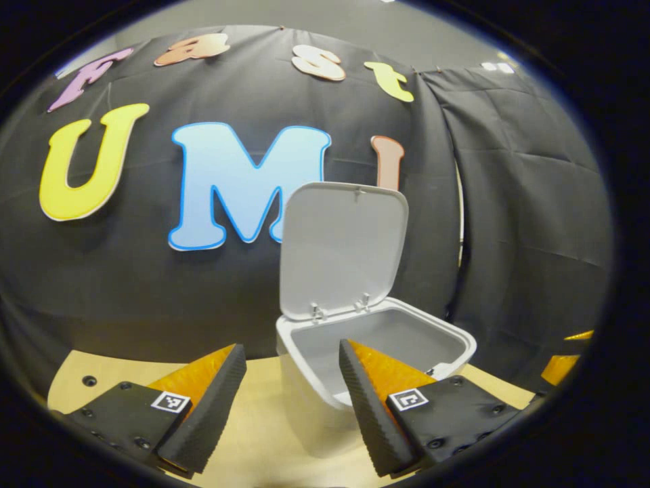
Input: The spot at 211,230 vs the spot at 364,385: is the first one farther from the camera? Answer yes or no.
Output: yes
Input: For this image, determine the depth of the spot at 126,310. Use centimeters.
Output: 32.7
Input: How far does the camera sit from the spot at 312,321, in centimeters?
Output: 29.7
Input: What depth would a depth sensor at the camera report for the spot at 271,188, in centimeters?
Output: 44.7
